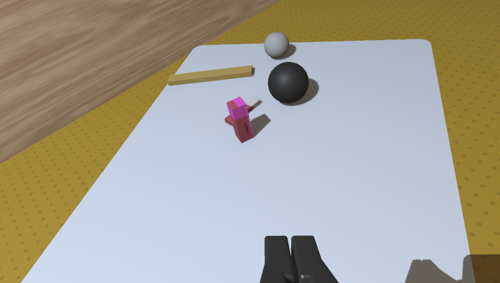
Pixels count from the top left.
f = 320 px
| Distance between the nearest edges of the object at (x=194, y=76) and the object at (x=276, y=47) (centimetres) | 3.3 cm |
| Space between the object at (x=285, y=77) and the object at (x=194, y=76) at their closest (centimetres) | 6.6 cm |
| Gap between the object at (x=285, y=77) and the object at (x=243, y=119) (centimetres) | 5.4 cm |
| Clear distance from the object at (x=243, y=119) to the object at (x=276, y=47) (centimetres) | 16.5 cm |
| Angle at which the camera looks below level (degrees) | 43° |
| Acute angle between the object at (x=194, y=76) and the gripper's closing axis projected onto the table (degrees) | 4° |
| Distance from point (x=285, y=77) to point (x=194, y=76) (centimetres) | 18.8 cm |
